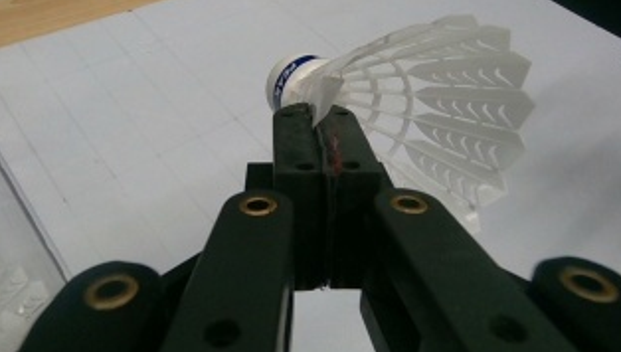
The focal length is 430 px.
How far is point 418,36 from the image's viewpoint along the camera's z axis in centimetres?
11.9

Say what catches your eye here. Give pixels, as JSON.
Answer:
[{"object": "shuttlecock", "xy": [420, 107]}]

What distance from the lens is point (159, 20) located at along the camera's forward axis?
0.348 m

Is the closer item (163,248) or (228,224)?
(228,224)

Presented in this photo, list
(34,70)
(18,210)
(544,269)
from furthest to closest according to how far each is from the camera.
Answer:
(34,70), (18,210), (544,269)

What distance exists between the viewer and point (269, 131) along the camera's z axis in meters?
0.297

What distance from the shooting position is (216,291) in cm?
5.8

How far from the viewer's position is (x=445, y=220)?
0.248ft

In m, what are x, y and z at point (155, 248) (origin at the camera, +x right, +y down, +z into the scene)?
(-0.084, 0.039, 0.229)

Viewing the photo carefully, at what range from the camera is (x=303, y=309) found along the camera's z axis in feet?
0.738

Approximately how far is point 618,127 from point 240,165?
31.4cm

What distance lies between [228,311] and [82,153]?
0.243 m

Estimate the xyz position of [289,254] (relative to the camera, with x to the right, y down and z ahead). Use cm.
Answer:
(-0.3, 1.3, 7.0)

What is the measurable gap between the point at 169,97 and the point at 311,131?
8.72 inches

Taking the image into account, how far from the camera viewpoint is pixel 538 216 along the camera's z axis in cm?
29.4

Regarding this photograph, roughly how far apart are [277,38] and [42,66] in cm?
18.1

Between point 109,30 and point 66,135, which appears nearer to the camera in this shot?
point 66,135

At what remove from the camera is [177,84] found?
30.7cm
